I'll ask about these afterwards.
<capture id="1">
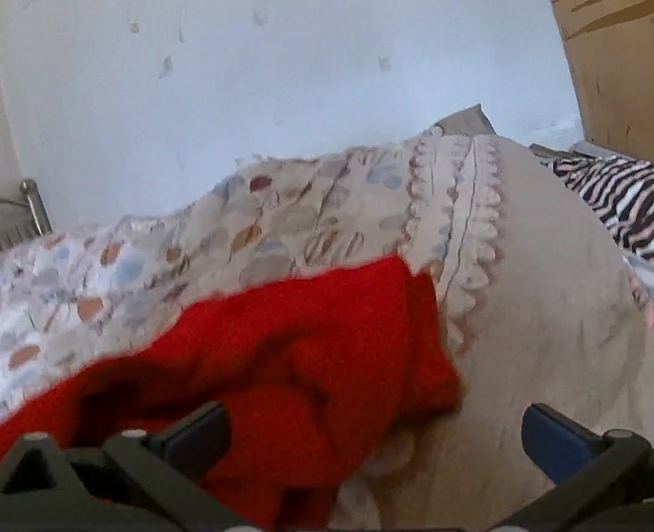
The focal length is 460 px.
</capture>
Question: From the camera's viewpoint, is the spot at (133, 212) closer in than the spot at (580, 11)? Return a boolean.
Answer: false

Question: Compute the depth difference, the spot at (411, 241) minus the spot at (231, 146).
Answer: -1121 mm

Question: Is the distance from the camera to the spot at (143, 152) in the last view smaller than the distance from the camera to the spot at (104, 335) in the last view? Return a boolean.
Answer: false

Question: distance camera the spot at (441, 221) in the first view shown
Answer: 513 mm

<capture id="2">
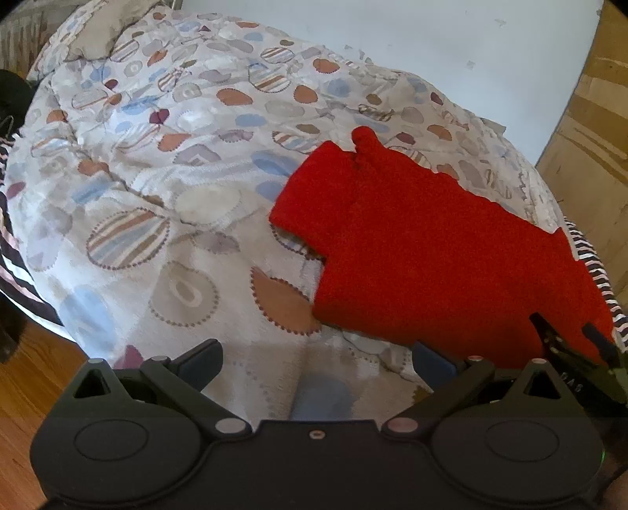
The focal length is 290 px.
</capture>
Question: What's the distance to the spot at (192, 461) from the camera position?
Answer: 45 mm

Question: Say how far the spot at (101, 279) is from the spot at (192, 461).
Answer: 194 mm

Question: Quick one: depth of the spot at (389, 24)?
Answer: 1032 mm

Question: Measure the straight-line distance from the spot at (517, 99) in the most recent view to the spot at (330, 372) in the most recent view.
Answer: 1681 mm

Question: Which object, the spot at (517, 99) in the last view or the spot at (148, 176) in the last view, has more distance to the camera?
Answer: the spot at (517, 99) in the last view

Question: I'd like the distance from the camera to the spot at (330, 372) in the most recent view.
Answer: 192 mm

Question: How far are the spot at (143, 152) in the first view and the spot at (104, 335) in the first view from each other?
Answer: 1323 mm

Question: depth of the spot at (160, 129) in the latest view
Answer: 347 mm

